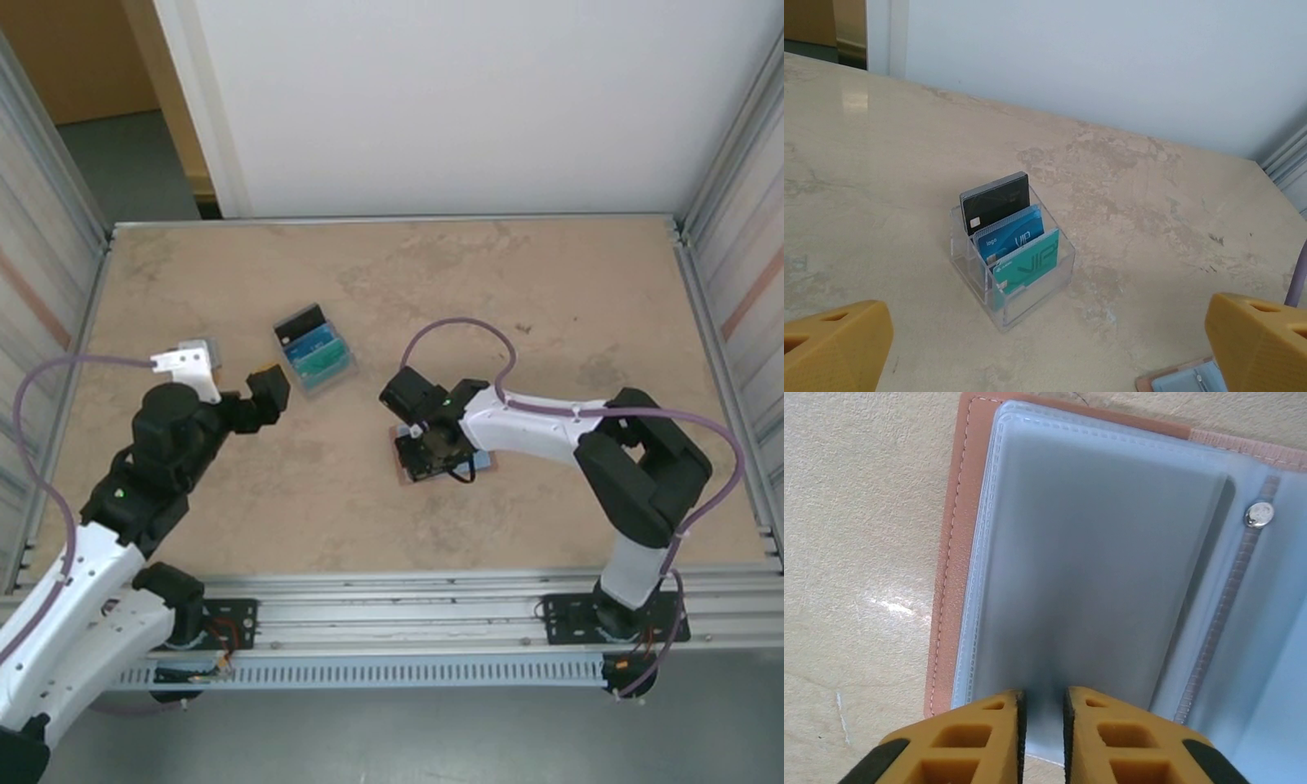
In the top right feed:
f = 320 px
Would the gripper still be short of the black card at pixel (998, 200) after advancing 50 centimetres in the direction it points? No
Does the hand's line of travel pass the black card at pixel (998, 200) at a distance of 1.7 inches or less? No
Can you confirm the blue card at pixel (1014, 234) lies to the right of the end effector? No
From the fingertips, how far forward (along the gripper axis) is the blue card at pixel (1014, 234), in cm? Approximately 21.0 centimetres
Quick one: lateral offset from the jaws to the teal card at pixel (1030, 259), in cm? 1.5 centimetres to the left
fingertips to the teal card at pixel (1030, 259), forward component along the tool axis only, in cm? Approximately 19.7 centimetres
